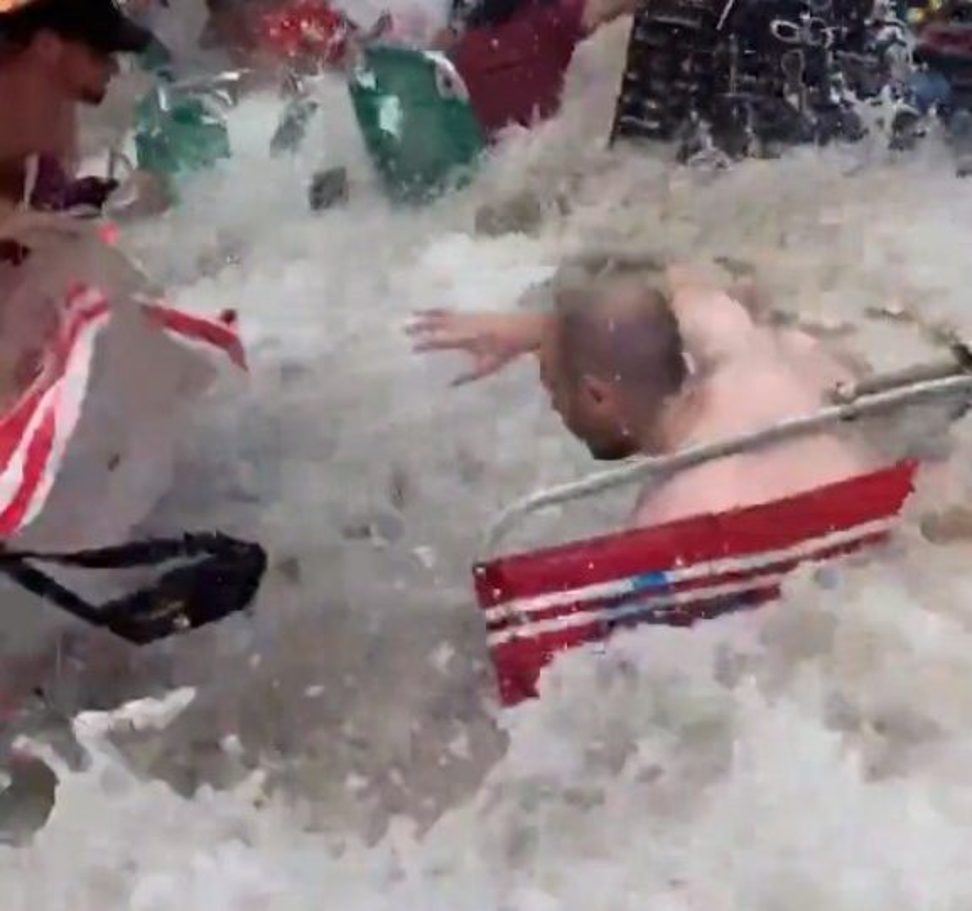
Q1. Work out how far the shirtless man at <669, 383> is from the camera's viewpoint. I need it in metres.
A1. 3.39

